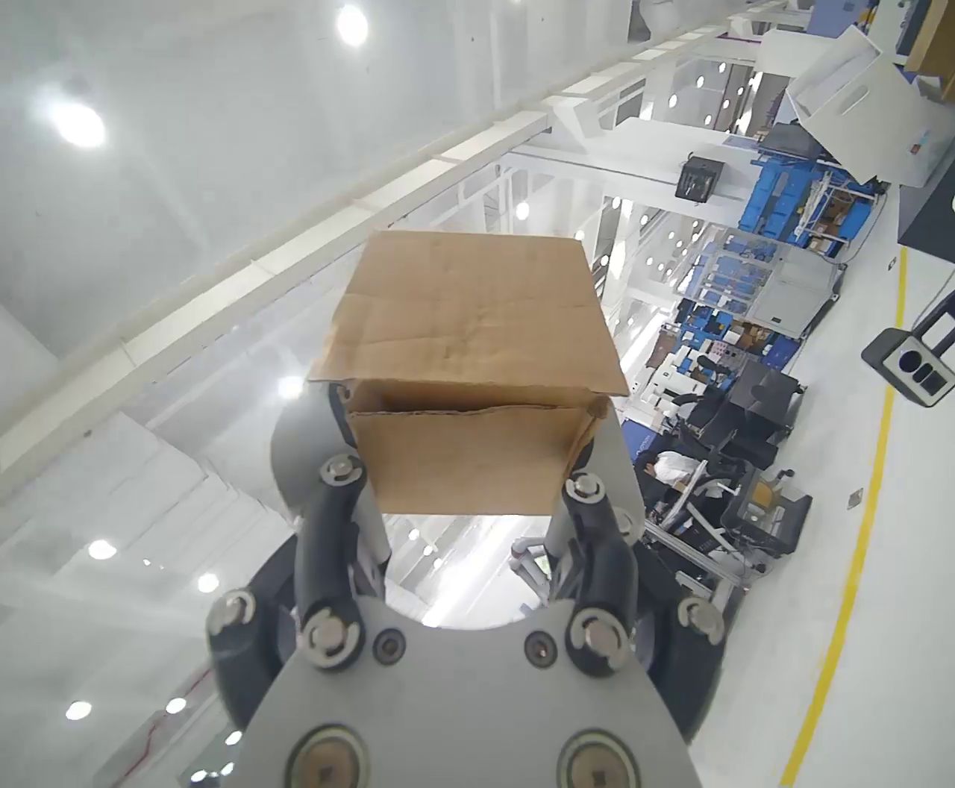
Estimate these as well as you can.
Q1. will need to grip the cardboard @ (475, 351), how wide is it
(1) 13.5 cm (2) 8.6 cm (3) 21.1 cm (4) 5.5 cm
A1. (2)

